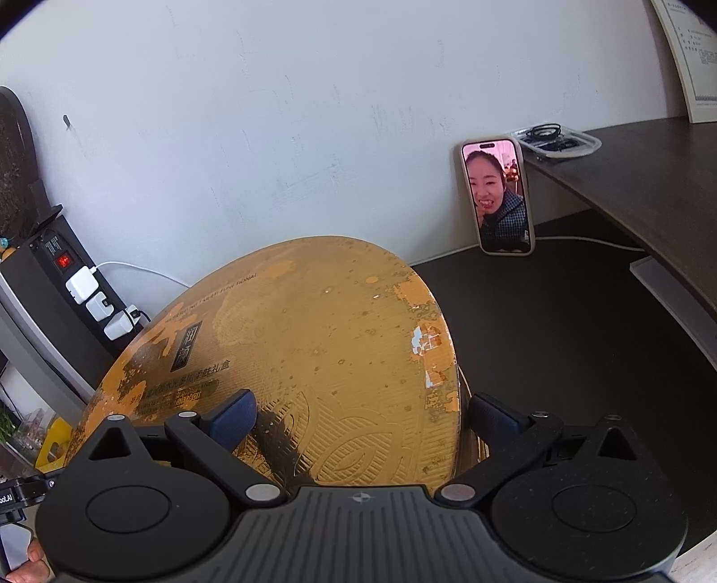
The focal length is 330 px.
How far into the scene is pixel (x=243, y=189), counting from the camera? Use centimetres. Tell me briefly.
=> Looking through the camera, pixel (x=243, y=189) is about 42.9 centimetres away.
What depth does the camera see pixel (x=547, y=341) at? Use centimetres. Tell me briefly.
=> Pixel (x=547, y=341) appears at a camera distance of 25.6 centimetres.
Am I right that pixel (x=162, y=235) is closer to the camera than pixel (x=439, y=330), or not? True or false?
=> False
